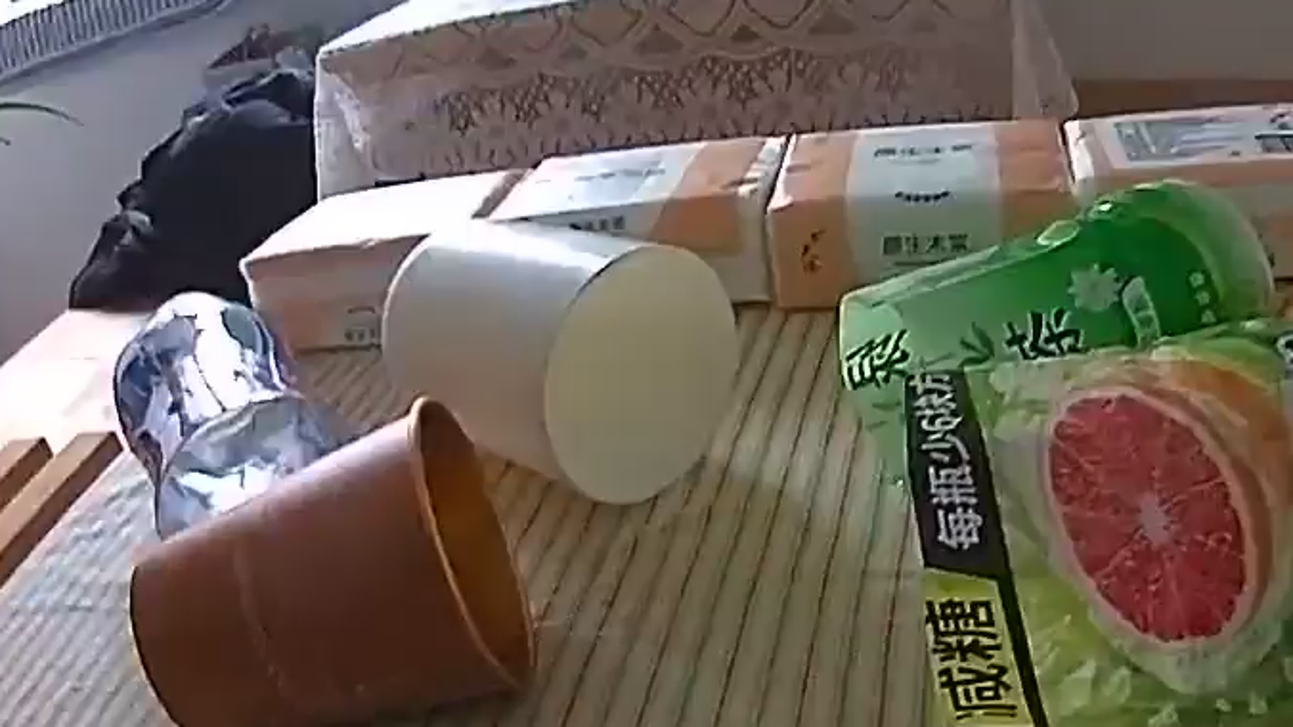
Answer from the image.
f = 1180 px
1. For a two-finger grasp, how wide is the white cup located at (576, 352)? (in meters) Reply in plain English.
Measured across, the white cup located at (576, 352) comes to 0.069 m.
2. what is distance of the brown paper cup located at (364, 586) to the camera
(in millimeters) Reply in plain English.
Looking through the camera, the brown paper cup located at (364, 586) is about 244 mm away.
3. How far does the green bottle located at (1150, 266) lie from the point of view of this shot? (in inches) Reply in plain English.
Along the camera's viewing axis, the green bottle located at (1150, 266) is 12.3 in out.
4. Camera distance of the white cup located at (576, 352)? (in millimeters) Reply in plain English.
The depth of the white cup located at (576, 352) is 315 mm.
